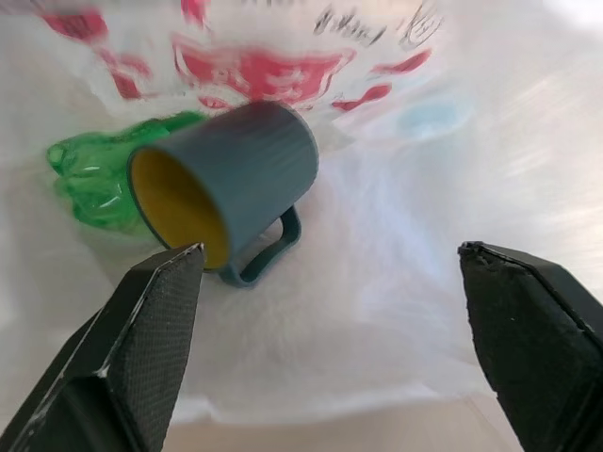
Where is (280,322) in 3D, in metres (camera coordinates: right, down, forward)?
(-0.010, 0.060, 0.230)

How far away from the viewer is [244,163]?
19.0cm

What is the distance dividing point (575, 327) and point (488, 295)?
2.4 cm

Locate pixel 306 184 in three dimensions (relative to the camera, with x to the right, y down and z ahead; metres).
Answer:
(0.006, -0.025, 0.227)

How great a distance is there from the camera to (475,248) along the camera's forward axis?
0.095 m

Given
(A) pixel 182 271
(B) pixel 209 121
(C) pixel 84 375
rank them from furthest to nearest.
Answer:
(B) pixel 209 121
(A) pixel 182 271
(C) pixel 84 375

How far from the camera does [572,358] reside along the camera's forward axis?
6.0cm

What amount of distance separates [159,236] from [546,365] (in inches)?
7.48

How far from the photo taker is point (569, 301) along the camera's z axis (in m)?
0.066

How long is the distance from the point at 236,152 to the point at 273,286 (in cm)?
9.6

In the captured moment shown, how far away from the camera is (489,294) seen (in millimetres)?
86

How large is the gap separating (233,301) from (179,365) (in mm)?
152

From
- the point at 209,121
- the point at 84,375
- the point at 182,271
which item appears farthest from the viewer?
the point at 209,121

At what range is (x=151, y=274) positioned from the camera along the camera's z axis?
2.91 inches

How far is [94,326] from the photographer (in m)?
0.064

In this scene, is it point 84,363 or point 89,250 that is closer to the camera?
point 84,363

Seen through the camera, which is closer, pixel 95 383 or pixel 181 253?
pixel 95 383

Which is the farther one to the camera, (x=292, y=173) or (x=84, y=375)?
(x=292, y=173)

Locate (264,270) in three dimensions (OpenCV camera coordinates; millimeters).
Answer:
(-21, 29, 241)

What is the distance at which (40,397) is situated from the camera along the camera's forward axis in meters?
0.055

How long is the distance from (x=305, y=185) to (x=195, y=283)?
14.1 centimetres

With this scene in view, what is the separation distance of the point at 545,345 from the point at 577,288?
13mm

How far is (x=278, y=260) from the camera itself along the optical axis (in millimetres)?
253
